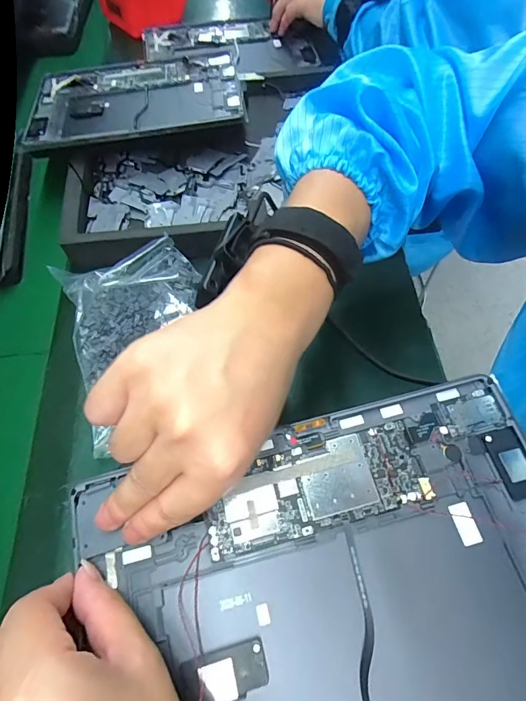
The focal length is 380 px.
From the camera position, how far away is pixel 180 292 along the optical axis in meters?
0.398

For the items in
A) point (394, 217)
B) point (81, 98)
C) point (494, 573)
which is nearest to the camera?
point (494, 573)

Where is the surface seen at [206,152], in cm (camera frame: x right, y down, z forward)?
(-7.2, -25.3, 49.1)

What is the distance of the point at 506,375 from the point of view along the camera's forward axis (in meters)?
0.254

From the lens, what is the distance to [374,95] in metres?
0.214

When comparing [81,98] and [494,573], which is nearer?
[494,573]

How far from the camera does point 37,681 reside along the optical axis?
126mm

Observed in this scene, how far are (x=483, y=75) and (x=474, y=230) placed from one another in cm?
9.8

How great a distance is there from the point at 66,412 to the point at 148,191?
26.9cm

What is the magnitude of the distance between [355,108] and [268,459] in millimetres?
207

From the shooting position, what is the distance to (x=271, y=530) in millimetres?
205

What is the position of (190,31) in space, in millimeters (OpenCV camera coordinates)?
(-116, -511, 617)

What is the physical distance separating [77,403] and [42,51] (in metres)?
0.645

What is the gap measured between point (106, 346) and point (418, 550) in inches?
12.44

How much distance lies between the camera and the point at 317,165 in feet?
0.773

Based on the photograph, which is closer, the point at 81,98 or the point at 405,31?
the point at 405,31

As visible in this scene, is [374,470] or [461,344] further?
[461,344]

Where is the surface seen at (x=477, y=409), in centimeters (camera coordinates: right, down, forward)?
(12.7, 3.5, 22.8)

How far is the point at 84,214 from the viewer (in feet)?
1.449

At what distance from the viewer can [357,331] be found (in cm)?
39.0

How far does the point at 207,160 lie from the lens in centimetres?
48.5

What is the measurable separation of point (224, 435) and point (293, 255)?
10.1 cm

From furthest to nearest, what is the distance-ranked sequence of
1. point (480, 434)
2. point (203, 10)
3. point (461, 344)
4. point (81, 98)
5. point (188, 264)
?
point (461, 344) → point (203, 10) → point (81, 98) → point (188, 264) → point (480, 434)
